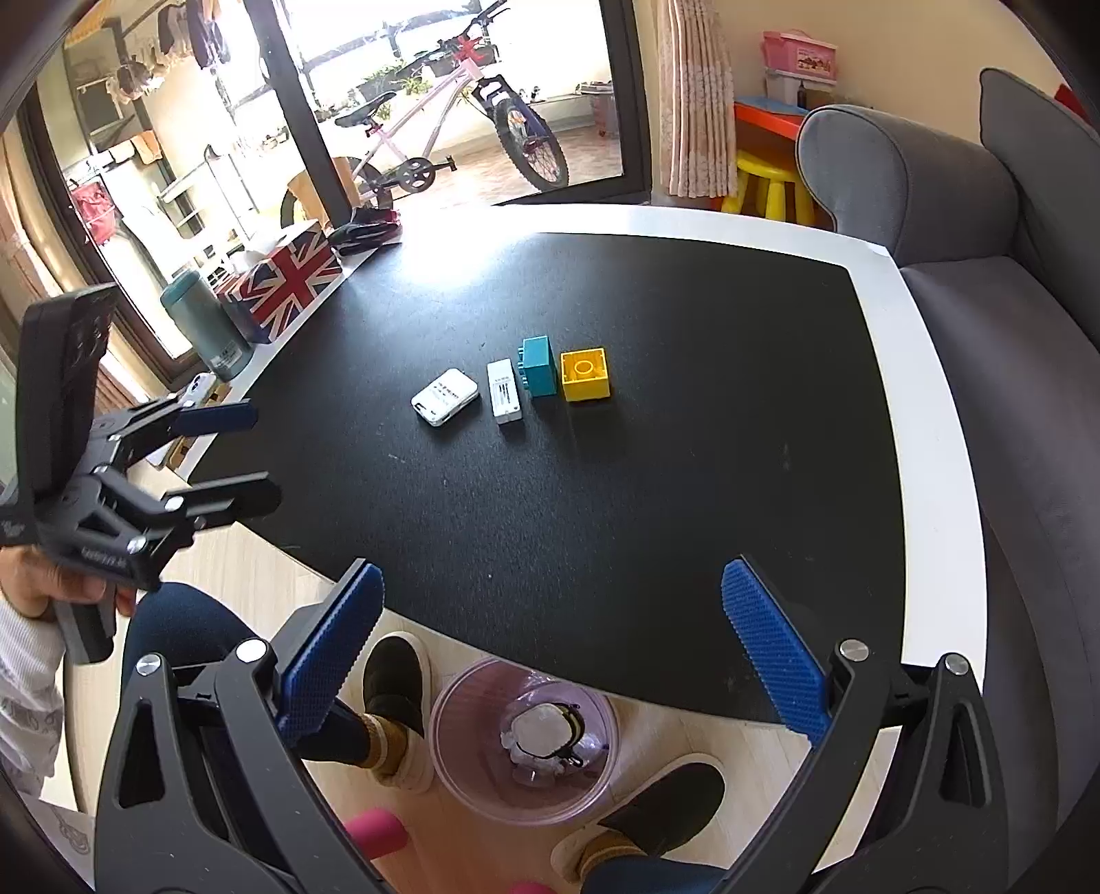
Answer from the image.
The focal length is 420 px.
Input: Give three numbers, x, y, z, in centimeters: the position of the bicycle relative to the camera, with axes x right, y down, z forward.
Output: -8.5, -124.1, 140.3
